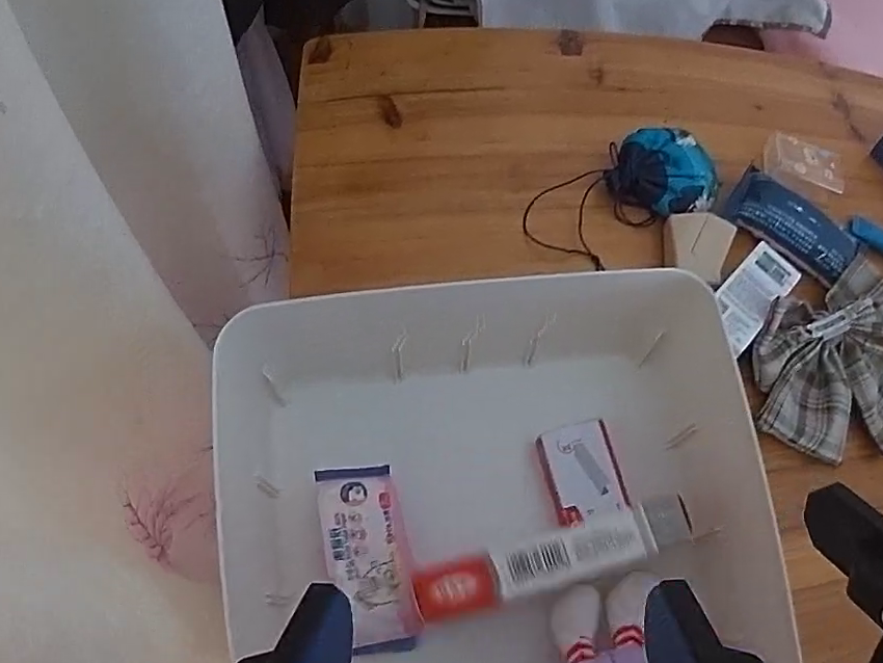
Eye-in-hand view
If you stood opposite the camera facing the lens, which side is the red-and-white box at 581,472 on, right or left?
left
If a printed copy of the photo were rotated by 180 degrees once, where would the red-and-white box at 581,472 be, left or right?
left
